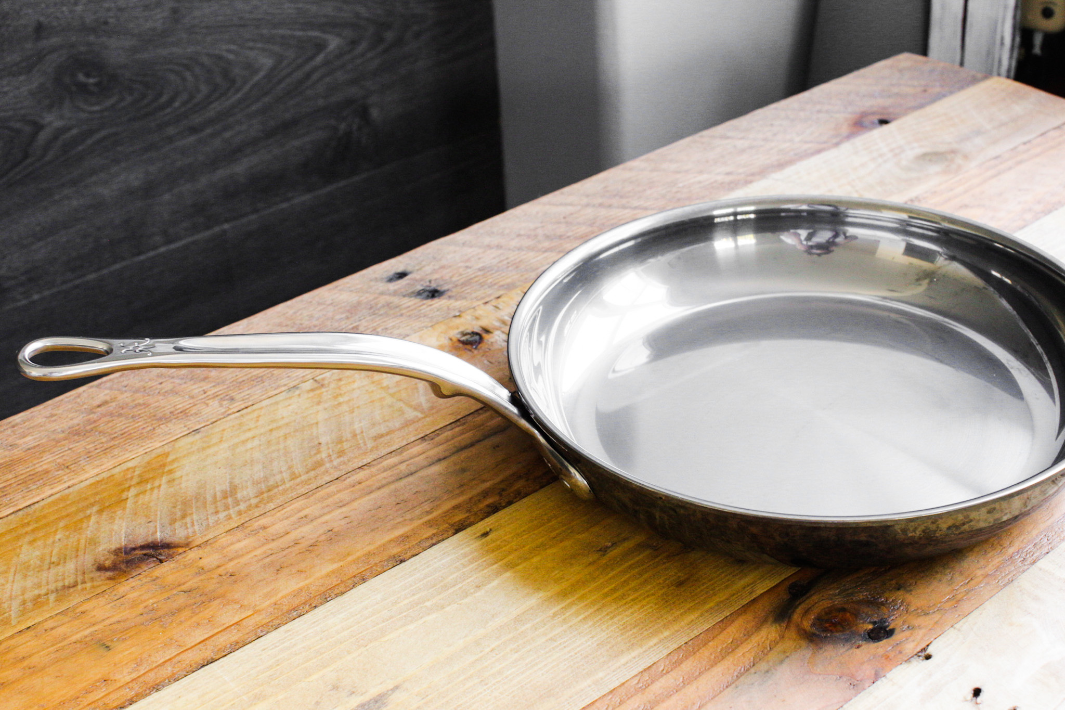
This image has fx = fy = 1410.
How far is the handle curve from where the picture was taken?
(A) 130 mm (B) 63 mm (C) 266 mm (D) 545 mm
D

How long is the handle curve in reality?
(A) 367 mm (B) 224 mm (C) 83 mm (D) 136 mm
B

